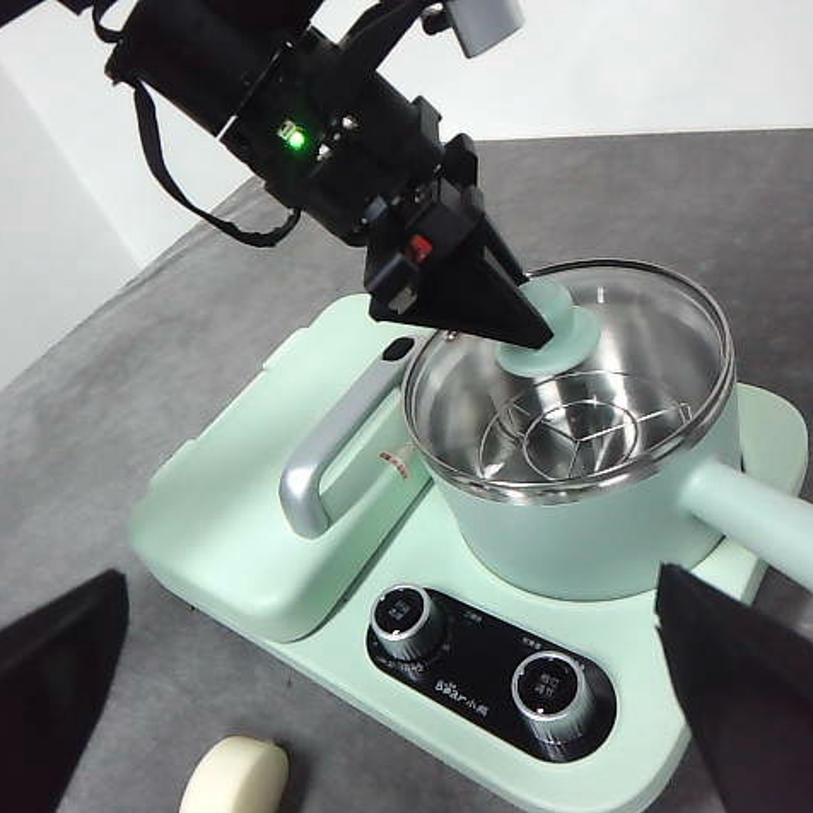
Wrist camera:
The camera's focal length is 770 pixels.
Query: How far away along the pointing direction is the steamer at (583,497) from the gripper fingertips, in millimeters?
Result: 184 mm
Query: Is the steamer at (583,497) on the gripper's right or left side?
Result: right
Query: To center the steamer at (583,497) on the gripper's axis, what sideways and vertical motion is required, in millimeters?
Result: 80 mm right and 81 mm down
